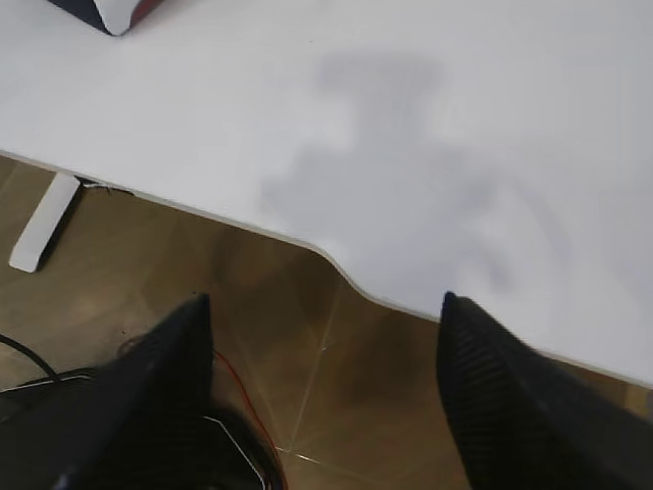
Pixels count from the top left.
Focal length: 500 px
Q1. What is the Euclidean distance between pixel (562, 212) and the floor seen at (205, 277)?
[1] 0.505 m [2] 0.902 m [3] 1.612 m [4] 0.283 m
A1. 2

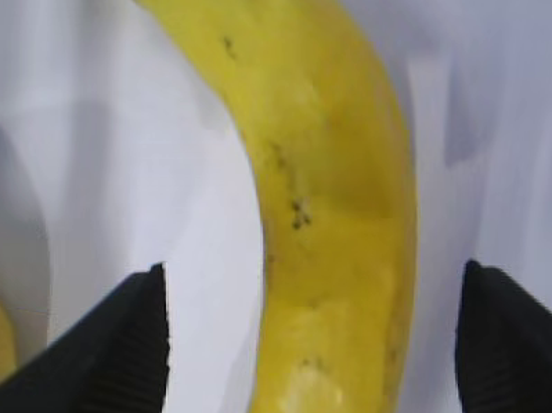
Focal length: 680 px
Q2. What is the Euclidean distance between pixel (461, 231) and the banana seen at (320, 239)?
[1] 0.085 m [2] 0.051 m [3] 0.143 m
A2. 2

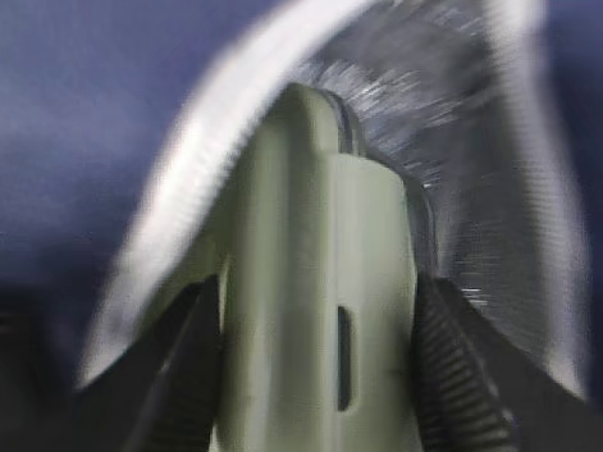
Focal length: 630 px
Q3. What is the Euclidean distance between the lunch box seen at (318, 338) and pixel (205, 361)?
A3. 0.019 m

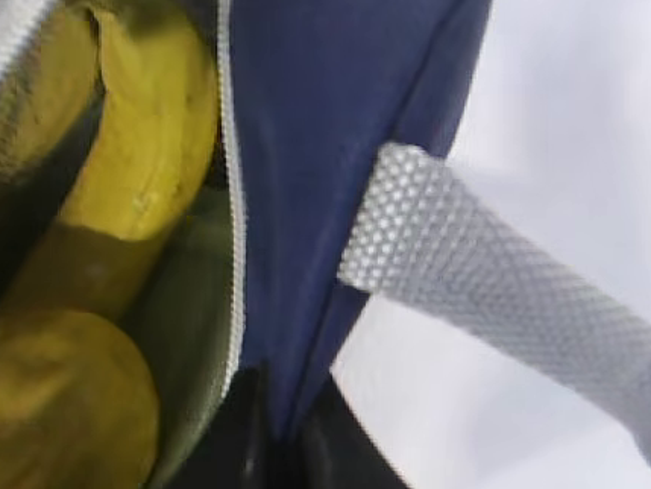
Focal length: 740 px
Q4. What is the Euclidean distance between pixel (410, 389) and pixel (571, 157)?
[1] 0.124 m [2] 0.239 m
A4. 1

